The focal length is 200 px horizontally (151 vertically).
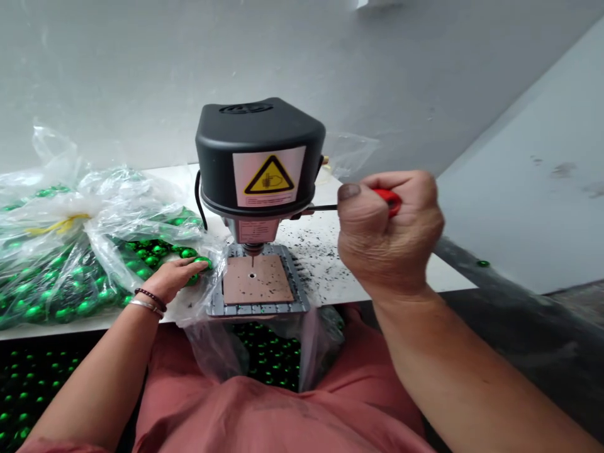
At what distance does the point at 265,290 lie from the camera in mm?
330

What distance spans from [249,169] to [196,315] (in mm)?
308

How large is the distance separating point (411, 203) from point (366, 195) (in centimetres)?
2.8

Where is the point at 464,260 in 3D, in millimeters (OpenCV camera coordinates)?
(839, 255, 1540)

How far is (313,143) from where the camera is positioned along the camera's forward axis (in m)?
0.130

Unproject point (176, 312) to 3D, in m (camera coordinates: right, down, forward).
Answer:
(-0.202, 0.197, 0.284)

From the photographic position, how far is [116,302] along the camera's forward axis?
24.0 cm

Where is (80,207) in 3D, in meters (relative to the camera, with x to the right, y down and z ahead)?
(-0.391, -0.049, 0.242)

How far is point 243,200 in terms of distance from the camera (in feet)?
0.409

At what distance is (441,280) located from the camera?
0.468m

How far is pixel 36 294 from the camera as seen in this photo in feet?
0.582

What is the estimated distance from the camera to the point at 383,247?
0.156 m

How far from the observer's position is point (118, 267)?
0.796ft

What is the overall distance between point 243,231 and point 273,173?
9.7 cm

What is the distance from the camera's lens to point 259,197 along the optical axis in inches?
4.95

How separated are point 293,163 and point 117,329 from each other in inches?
11.74
